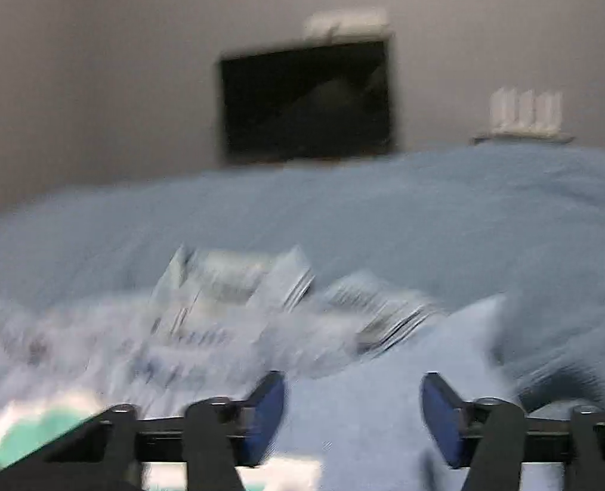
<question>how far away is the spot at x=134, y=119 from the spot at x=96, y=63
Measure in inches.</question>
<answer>19.3</answer>
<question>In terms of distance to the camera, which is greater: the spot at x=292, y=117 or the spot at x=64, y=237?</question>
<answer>spot at x=292, y=117</answer>
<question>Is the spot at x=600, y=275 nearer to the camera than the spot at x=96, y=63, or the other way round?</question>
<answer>spot at x=600, y=275</answer>
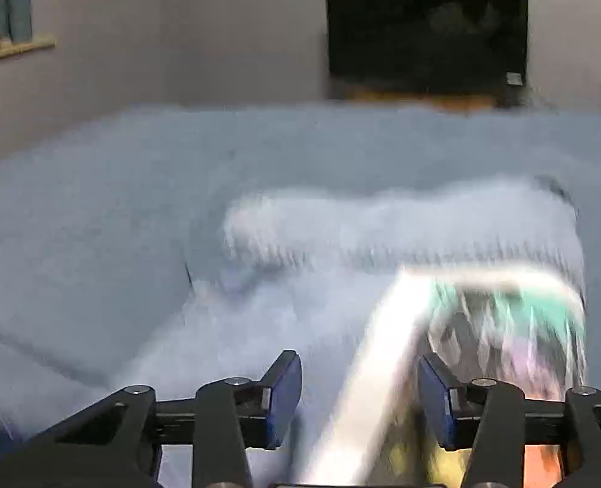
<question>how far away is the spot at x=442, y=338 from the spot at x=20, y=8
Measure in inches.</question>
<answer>89.1</answer>
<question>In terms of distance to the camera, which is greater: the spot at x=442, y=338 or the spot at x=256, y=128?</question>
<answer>spot at x=256, y=128</answer>
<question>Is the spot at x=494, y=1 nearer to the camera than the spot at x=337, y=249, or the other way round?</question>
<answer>spot at x=337, y=249</answer>
